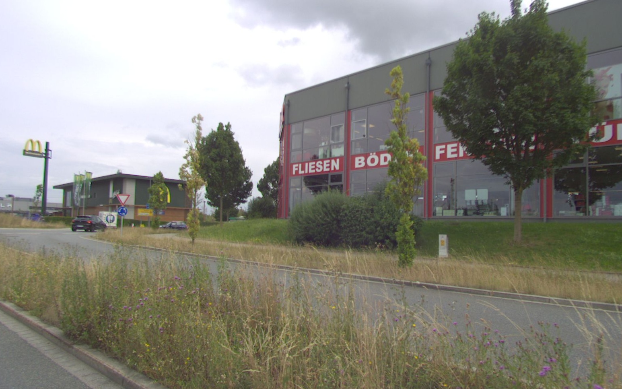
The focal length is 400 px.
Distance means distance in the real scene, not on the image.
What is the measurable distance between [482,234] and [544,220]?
4.89 m

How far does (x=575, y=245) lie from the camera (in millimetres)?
15173

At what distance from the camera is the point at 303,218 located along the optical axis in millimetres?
20301

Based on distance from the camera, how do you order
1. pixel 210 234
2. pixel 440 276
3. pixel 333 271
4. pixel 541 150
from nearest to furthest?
pixel 440 276
pixel 333 271
pixel 541 150
pixel 210 234

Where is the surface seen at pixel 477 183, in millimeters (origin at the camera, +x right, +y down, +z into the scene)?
(11510, -709, 27858)

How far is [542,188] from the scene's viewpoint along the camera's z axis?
2101 centimetres

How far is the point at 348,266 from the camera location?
1104 cm

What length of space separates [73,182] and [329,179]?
204 ft

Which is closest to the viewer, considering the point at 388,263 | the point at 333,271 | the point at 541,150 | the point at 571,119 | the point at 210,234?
the point at 333,271

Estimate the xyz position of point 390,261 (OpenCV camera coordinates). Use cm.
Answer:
(251, 206, 1259)

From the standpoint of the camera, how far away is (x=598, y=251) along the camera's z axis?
554 inches

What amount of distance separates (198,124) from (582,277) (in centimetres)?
1591

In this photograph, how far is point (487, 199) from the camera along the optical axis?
2326cm

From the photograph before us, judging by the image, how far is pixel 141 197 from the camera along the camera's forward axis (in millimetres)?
73909

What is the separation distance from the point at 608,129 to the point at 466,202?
975 cm

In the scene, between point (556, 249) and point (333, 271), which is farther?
point (556, 249)

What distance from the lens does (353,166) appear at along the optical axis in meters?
29.8

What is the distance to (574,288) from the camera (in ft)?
25.0

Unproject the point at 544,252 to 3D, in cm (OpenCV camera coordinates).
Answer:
(860, 209, 1478)

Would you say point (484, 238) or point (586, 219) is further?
point (586, 219)

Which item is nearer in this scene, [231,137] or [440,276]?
[440,276]

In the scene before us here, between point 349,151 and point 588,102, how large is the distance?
1621 cm

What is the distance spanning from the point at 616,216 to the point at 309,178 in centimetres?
2307
